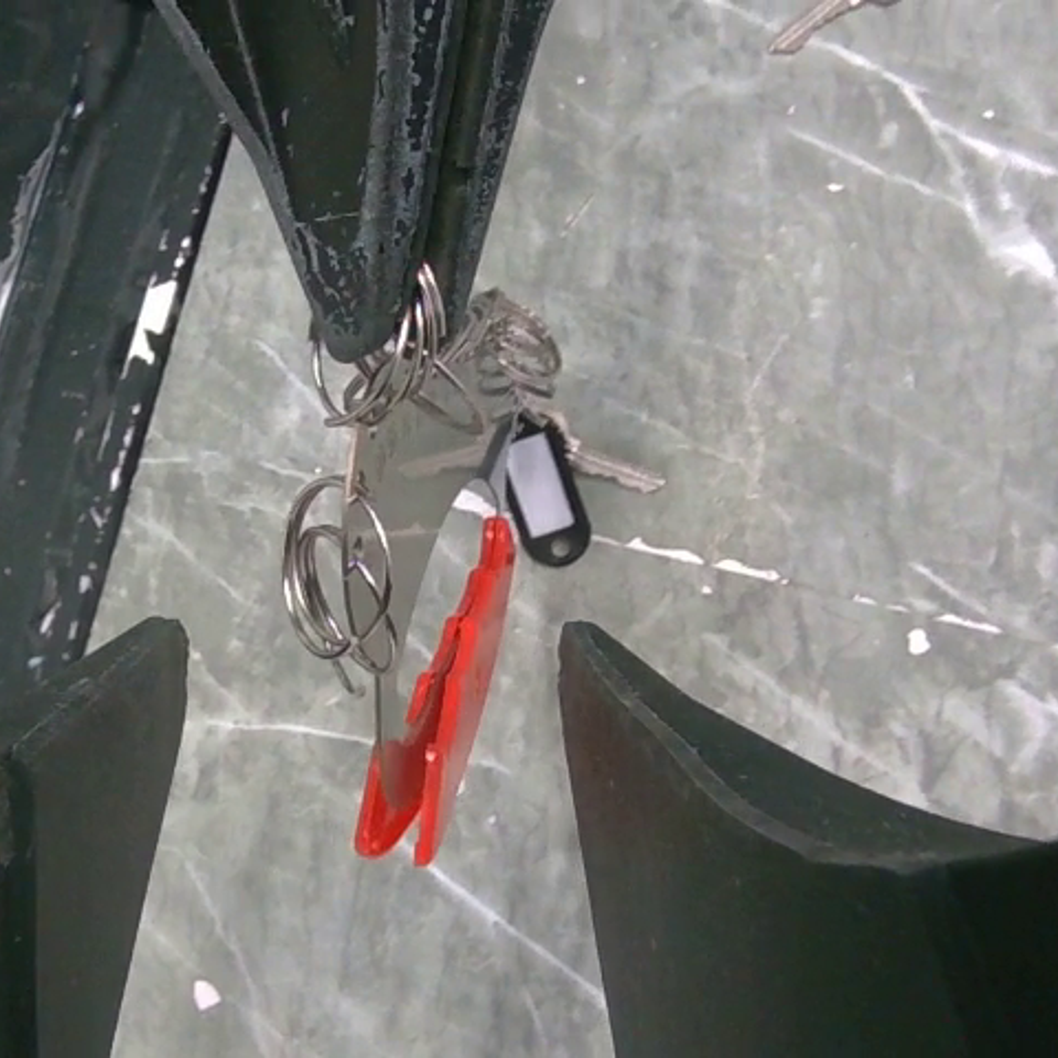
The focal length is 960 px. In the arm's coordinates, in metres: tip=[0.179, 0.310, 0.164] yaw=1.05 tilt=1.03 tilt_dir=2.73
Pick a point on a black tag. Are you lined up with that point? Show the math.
Black tag: at (538, 474)
Spot straight below the gripper: (481, 657)
Offset right in the picture ≈ 0.020 m
Offset up in the picture ≈ 0.056 m
Picture right, in the arm's axes = (cos(yaw), sin(yaw)) = (cos(1.05), sin(1.05)) = (0.498, 0.867)
Picture up, in the arm's axes = (-sin(yaw), cos(yaw)) = (-0.867, 0.498)
Move = offset right * picture right + offset up * picture up = 0.020 * (0.498, 0.867) + 0.056 * (-0.867, 0.498) = (-0.039, 0.045) m
Goal = tip + move = (0.179, 0.310) + (-0.039, 0.045) = (0.140, 0.355) m
Length of the move = sqrt((-0.039)^2 + 0.045^2) = 0.060 m
Lined up (within 0.02 m)? 0.060 >= 0.02, so no
